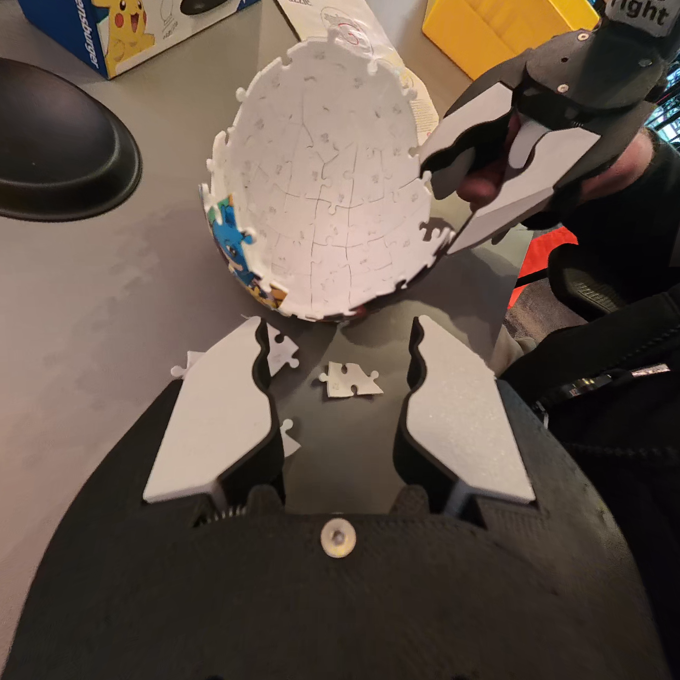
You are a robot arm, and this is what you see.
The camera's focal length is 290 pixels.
Operator: So how far away from us is the point at (596, 327) in this picture (centimeters)?
Robot: 26.5 centimetres
Operator: From where this photo was taken, how far away is the point at (478, 286) (centimeters)?
Robot: 29.1 centimetres
Operator: Estimate the distance from the camera to the yellow bin seen at (497, 40). Give it in centimeters.
Robot: 38.1 centimetres
Operator: What is the distance between the camera and the black round stand seen at (55, 147) (centimeters)?
Robot: 14.1 centimetres
Operator: Out of the blue puzzle box seen at (128, 33) and the point at (192, 34), which is closer in?
Robot: the blue puzzle box seen at (128, 33)
